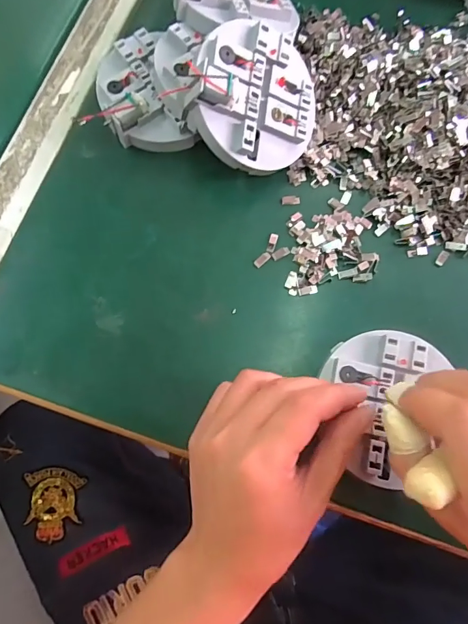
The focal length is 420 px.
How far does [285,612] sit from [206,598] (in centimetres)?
23.2

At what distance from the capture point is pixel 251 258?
318 millimetres

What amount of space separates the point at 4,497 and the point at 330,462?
41.2cm

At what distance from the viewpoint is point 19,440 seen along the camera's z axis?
474 mm

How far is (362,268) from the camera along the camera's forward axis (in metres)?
0.317

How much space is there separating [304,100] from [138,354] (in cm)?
22.8

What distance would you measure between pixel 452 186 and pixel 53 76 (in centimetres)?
34.0

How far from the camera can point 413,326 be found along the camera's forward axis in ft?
1.029

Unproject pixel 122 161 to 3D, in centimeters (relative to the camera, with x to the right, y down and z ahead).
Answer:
(-9.0, -12.1, 33.6)

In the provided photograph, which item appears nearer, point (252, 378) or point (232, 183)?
point (252, 378)

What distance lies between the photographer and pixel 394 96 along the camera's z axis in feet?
1.125

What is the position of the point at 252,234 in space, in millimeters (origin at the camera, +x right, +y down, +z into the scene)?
(14, -60, 323)

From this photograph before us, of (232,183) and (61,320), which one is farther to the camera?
(232,183)

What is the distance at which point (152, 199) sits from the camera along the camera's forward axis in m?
0.329

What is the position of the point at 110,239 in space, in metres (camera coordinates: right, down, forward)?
(-0.094, -0.055, 0.316)

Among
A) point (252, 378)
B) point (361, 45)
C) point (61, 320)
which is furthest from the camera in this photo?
point (361, 45)

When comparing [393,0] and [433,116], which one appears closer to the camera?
[433,116]

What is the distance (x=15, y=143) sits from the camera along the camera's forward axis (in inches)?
13.27

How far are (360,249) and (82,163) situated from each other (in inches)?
9.03

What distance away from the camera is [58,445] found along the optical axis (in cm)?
47.3

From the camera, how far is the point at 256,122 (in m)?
0.298

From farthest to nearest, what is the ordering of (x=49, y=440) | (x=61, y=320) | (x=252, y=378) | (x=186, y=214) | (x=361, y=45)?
(x=49, y=440)
(x=361, y=45)
(x=186, y=214)
(x=61, y=320)
(x=252, y=378)

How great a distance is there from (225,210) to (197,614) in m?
0.265
